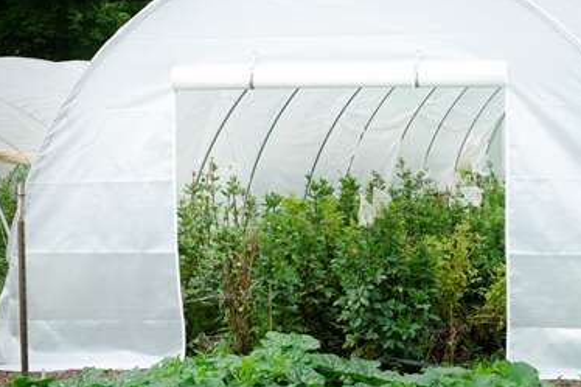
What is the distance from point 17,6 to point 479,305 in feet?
51.3

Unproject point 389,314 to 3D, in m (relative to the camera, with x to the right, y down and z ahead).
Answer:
(0.63, 0.77, 9.31)

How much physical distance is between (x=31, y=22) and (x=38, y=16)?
148mm

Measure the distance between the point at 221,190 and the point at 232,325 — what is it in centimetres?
220

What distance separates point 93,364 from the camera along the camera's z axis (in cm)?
974

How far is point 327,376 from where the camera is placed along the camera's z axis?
7.53m

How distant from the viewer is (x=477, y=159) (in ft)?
53.6

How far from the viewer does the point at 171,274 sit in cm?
979

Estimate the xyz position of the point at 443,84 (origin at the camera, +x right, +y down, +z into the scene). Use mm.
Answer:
(1001, -711, 9462)

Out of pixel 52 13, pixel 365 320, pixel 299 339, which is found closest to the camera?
pixel 299 339

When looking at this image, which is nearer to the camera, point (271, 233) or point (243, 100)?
point (271, 233)

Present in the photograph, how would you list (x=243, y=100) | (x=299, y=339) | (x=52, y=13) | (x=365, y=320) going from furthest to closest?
(x=52, y=13) > (x=243, y=100) > (x=365, y=320) > (x=299, y=339)

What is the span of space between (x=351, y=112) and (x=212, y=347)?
5331 mm

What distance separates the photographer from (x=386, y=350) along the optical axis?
943 cm

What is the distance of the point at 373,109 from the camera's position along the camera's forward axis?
48.6ft

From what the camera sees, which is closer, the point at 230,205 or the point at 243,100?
the point at 230,205

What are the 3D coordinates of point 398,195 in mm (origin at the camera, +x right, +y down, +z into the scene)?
(776, 11, 10434)

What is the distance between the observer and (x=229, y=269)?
9.74 meters

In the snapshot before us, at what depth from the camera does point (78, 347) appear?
9874 millimetres

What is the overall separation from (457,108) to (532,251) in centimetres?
690

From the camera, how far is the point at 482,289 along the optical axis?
32.3 feet

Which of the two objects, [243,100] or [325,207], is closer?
[325,207]

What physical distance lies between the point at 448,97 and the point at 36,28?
1021 cm
